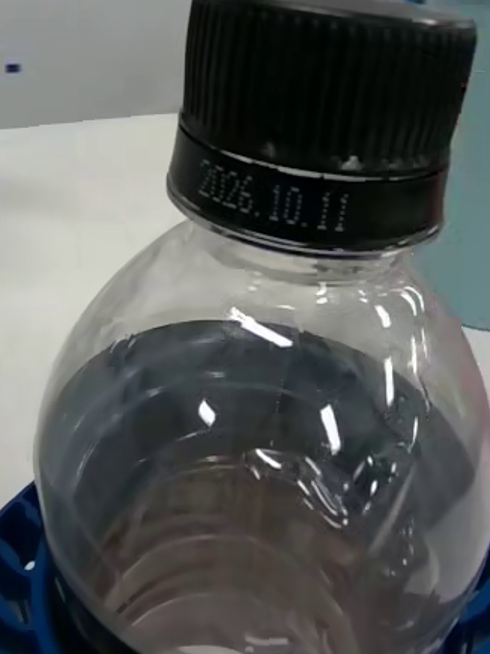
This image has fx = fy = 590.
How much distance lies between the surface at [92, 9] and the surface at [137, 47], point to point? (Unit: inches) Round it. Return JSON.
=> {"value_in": 6}
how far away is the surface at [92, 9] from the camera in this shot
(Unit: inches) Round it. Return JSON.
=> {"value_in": 50}
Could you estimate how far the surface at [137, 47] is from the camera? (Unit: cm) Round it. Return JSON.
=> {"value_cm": 139}
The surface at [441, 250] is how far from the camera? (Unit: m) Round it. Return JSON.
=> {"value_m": 0.42}
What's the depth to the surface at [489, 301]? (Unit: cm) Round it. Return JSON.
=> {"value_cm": 42}
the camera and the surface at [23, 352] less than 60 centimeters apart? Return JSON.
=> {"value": true}
